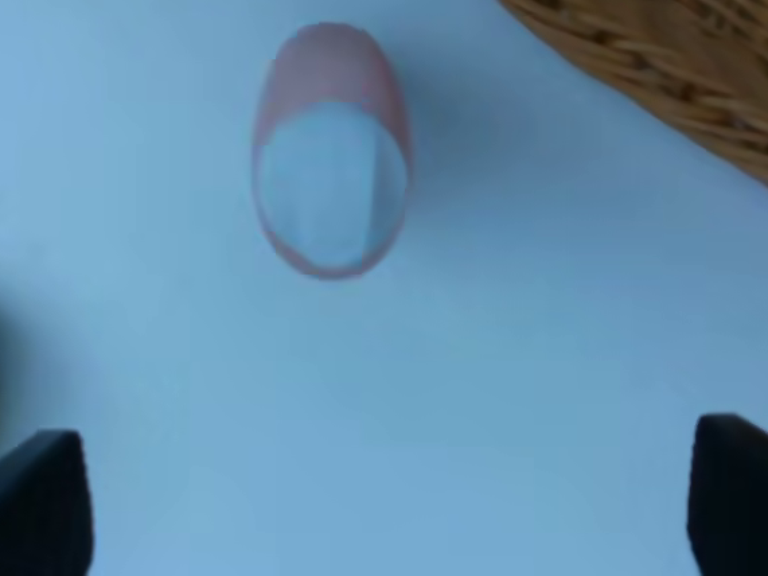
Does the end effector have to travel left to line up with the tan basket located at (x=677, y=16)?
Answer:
No.
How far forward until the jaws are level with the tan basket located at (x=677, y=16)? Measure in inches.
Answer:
About 7.0 in.
